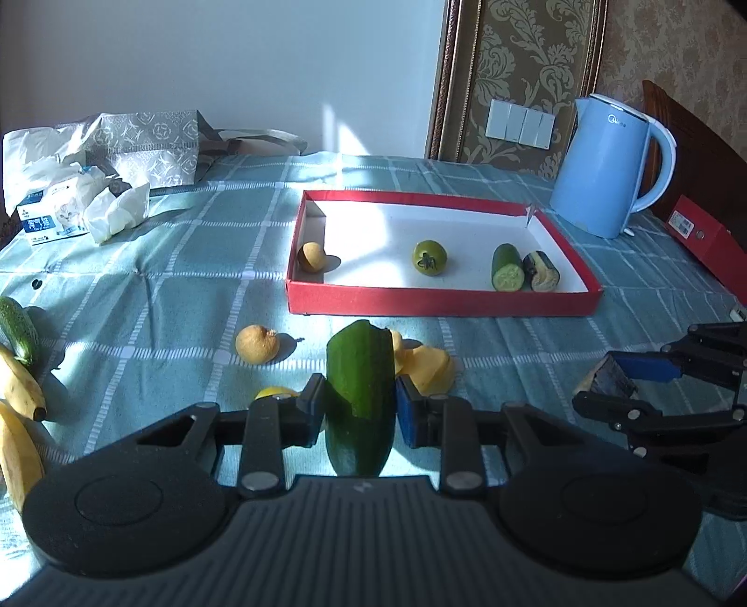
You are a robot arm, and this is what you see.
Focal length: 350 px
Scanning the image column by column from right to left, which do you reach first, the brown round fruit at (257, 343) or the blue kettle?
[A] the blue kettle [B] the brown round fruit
[A] the blue kettle
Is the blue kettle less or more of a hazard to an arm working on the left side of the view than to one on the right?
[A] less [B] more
[A] less
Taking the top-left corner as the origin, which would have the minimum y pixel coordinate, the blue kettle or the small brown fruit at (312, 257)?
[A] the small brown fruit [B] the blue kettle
[B] the blue kettle
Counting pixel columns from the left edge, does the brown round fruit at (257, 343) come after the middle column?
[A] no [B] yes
[A] no
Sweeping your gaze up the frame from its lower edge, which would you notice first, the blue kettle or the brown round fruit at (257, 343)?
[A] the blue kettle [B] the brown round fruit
[B] the brown round fruit
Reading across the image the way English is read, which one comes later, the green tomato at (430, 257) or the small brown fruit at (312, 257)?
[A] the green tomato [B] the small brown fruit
[A] the green tomato
